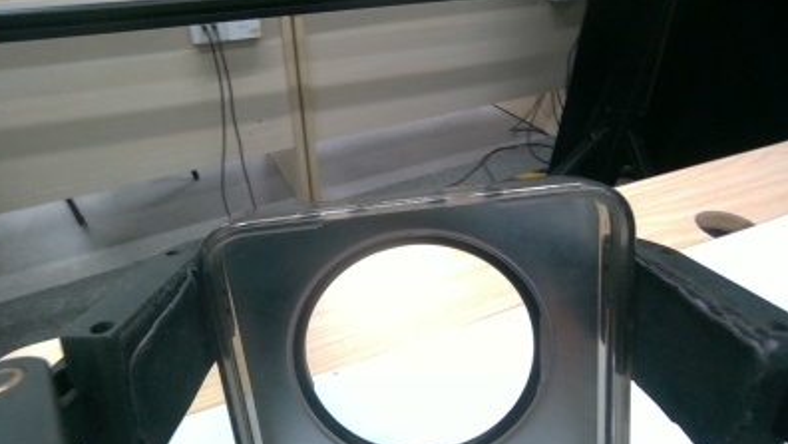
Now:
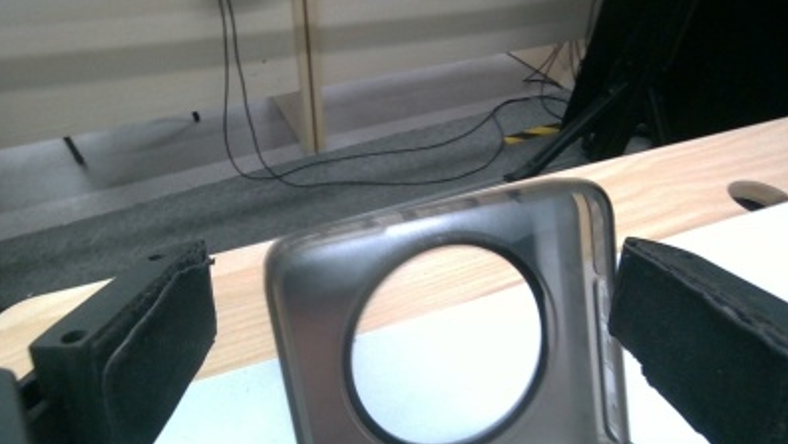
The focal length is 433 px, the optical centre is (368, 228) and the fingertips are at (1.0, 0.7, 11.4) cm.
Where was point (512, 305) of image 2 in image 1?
[505, 327]
